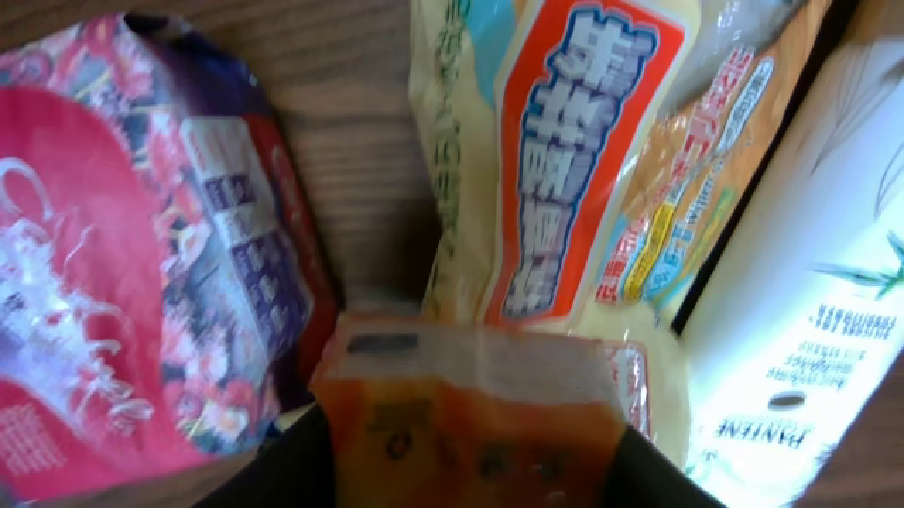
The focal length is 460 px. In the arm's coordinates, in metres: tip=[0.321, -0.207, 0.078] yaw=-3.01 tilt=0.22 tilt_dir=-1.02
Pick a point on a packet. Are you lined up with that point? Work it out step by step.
Packet: at (164, 289)
Going straight down, the gripper lands at: (449, 417)
Offset right in the picture ≈ -0.081 m
Offset up in the picture ≈ 0.015 m
Picture right, in the arm's axes = (cos(yaw), sin(yaw)) = (cos(-3.01), sin(-3.01)) = (-0.991, -0.131)
Picture up, in the arm's axes = (-sin(yaw), cos(yaw)) = (0.131, -0.991)
Move = offset right × picture right + offset up × picture up = -0.081 × (-0.991, -0.131) + 0.015 × (0.131, -0.991) = (0.082, -0.004) m
Target = tip + move = (0.321, -0.207) + (0.082, -0.004) = (0.403, -0.211) m
Length of the move = √(0.082² + (-0.004)²) = 0.082 m
Lined up (within 0.02 m)? 0.082 ≥ 0.02, so no
